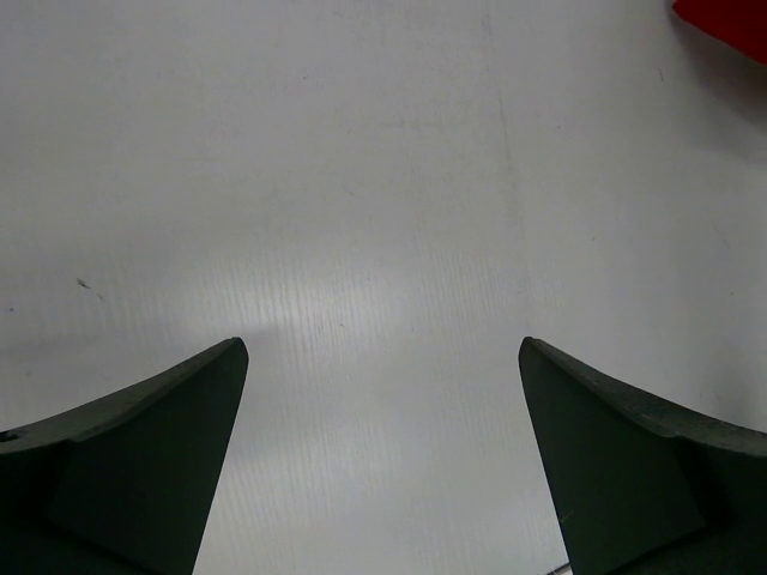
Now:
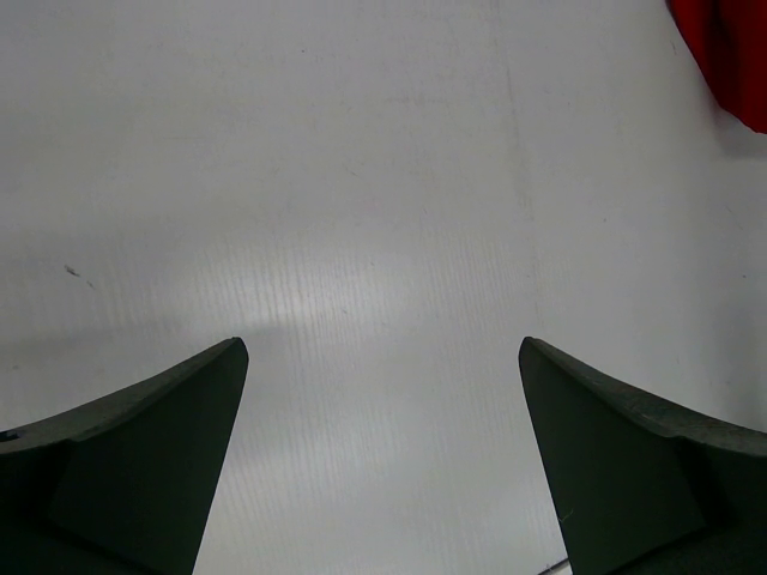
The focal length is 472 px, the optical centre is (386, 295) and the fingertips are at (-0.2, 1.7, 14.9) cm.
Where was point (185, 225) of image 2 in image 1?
[190, 240]
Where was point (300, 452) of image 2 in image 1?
[296, 460]
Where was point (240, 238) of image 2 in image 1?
[242, 254]
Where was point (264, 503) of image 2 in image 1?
[261, 509]
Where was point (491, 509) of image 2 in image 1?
[483, 518]
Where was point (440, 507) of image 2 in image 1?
[432, 516]
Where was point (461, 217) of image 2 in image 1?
[455, 235]
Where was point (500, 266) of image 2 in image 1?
[492, 282]
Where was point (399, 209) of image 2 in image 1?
[395, 227]
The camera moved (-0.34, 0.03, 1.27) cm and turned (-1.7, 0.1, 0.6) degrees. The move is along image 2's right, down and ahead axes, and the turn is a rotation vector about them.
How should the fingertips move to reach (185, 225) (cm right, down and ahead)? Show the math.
Same point in image 1: (190, 240)
Lens distortion: small
Without the rotation = (190, 240) rotated by (1.7, -0.1, -0.6) degrees = (188, 228)
Parallax in x = 188 - 185 = 3 px, too small to triangulate
Depth by eye: about 25.4 cm
Right of the camera = (x - centre x) * depth / focal length = (185 - 386) * 25.4 / 472 = -10.8 cm
Down from the camera = (y - centre y) * depth / focal length = (225 - 295) * 25.4 / 472 = -3.8 cm
Offset = (right, down, depth) - fingertips = (-10.8, -3.8, 25.4) - (-0.2, 1.7, 14.9) = (-10.6, -5.5, 10.5) cm
Between the fingers? no
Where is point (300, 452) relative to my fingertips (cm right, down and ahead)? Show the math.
Same point in image 1: (296, 460)
Lens distortion: small
Without the rotation = (296, 460) rotated by (1.7, -0.1, -0.6) degrees = (298, 445)
Parallax in y = 445 - 452 = -7 px, too small to triangulate
Depth by eye: about 27.9 cm
Right of the camera = (x - centre x) * depth / focal length = (300 - 386) * 27.9 / 472 = -5.1 cm
Down from the camera = (y - centre y) * depth / focal length = (452 - 295) * 27.9 / 472 = 9.3 cm
Offset = (right, down, depth) - fingertips = (-5.1, 9.3, 27.9) - (-0.2, 1.7, 14.9) = (-4.9, 7.6, 13.0) cm
Between the fingers? no
